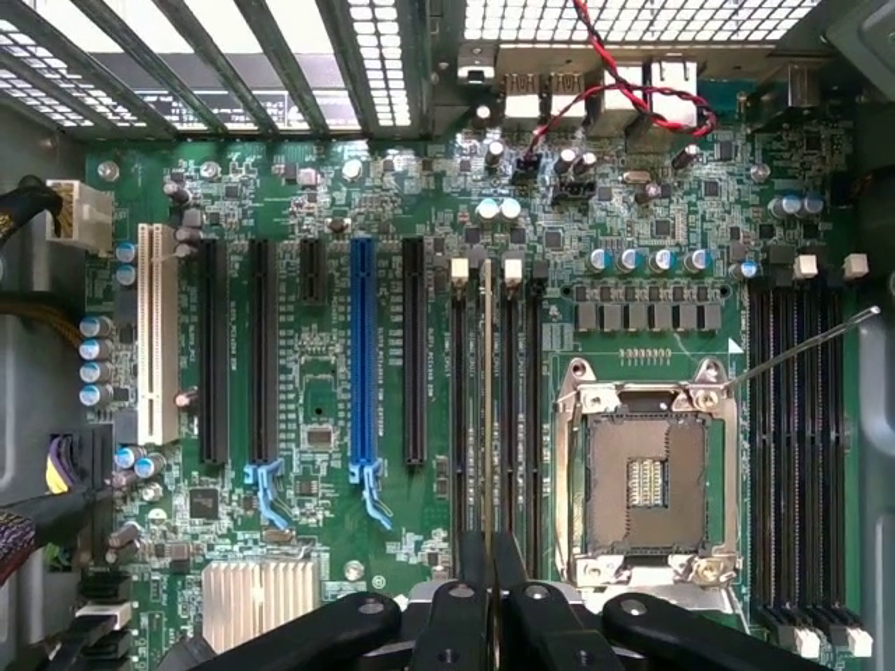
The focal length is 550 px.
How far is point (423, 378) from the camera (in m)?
0.226
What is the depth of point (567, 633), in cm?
9.1
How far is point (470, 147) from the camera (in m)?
0.231
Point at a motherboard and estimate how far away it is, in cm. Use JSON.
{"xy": [361, 352], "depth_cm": 22.1}
